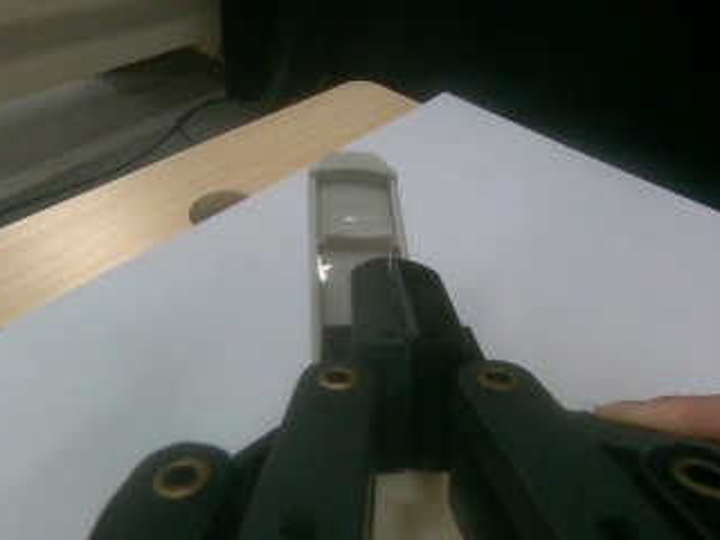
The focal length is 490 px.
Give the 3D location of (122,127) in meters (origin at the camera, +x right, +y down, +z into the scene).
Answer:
(-0.778, -0.468, 1.556)

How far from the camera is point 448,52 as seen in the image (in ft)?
2.969

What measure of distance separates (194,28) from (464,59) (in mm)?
969

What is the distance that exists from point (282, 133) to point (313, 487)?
399mm

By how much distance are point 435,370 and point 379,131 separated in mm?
347

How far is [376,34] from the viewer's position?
3.328 ft

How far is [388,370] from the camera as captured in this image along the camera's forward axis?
0.082 metres

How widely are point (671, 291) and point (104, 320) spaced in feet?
1.073

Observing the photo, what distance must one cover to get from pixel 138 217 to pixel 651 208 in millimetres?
369

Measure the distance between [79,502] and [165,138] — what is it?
5.036 feet

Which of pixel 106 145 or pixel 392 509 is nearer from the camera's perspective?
pixel 392 509

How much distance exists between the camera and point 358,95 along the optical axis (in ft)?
1.594

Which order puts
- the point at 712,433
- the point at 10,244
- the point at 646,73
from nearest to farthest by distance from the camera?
the point at 712,433
the point at 10,244
the point at 646,73

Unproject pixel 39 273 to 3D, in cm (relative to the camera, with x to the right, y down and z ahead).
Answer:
(-19.5, 0.2, 28.7)

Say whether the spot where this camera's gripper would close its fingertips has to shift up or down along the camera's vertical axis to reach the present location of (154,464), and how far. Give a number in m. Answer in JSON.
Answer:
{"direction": "down", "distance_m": 0.018}

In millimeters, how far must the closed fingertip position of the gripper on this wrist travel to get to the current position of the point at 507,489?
60

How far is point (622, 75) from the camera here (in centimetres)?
71.4

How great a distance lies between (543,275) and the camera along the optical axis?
0.302 m

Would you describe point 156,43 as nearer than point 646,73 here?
No

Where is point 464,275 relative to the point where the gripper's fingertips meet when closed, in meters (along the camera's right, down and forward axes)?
(0.056, -0.003, 0.182)

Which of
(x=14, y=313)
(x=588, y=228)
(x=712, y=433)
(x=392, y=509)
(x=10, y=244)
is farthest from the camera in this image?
(x=588, y=228)

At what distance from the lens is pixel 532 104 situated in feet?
2.729

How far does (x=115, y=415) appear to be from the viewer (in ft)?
0.688

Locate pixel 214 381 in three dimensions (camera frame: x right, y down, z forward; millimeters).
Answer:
(-69, 53, 227)

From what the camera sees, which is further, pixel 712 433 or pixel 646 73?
pixel 646 73

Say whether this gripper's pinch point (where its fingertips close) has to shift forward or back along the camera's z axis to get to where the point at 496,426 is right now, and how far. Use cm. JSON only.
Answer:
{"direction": "back", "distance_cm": 5.0}

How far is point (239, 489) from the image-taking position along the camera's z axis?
6.1 centimetres
